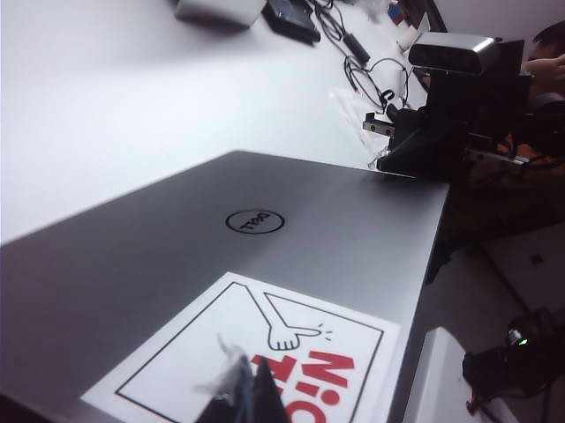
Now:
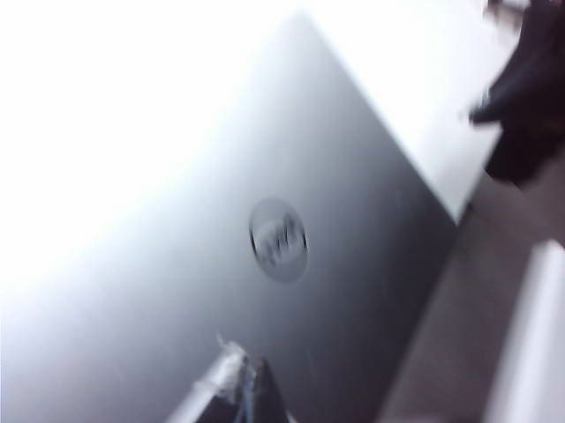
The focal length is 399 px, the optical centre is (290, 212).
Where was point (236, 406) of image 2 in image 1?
on the gripper
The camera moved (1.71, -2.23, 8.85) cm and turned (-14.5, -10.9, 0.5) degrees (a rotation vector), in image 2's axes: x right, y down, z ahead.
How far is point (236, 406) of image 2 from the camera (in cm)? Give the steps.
In image 1: it moves with the camera, so can't triangulate
Depth ≈ 8.0 cm
